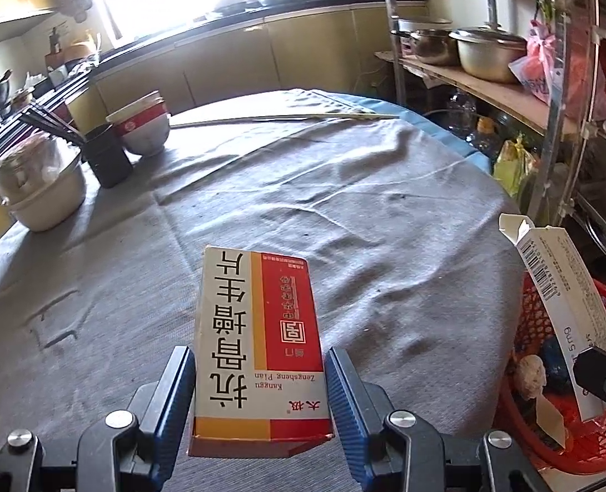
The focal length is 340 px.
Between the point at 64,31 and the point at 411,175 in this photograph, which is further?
the point at 64,31

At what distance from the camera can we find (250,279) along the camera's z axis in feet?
0.448

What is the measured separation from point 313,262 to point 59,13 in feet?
7.436

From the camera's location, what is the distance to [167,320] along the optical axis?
0.306m

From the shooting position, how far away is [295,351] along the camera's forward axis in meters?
0.122

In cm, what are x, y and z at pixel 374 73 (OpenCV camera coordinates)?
(38.4, -86.6, 154.3)

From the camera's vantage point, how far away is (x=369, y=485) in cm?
6.5

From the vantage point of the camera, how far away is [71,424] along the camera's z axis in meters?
0.226

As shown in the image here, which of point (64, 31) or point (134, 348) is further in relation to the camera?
point (64, 31)

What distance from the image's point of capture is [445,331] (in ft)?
0.837

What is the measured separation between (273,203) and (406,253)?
6.90 inches

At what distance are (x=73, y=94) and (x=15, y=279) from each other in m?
1.097

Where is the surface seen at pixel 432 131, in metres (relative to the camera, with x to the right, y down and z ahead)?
(0.215, -0.186, 0.508)

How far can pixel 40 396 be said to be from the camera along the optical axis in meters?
0.248

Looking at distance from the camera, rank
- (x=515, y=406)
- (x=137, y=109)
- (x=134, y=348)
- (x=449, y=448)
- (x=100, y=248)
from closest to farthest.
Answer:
(x=449, y=448) < (x=515, y=406) < (x=134, y=348) < (x=100, y=248) < (x=137, y=109)

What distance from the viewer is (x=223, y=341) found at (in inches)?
4.52

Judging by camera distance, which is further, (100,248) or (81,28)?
(81,28)

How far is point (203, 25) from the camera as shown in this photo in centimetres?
128.8

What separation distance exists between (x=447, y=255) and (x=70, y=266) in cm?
46.9

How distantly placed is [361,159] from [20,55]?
7.242 ft

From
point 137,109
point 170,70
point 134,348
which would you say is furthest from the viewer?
point 170,70

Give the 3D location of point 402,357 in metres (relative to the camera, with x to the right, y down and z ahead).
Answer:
(0.079, 0.084, 0.247)

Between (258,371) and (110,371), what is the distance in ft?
0.781
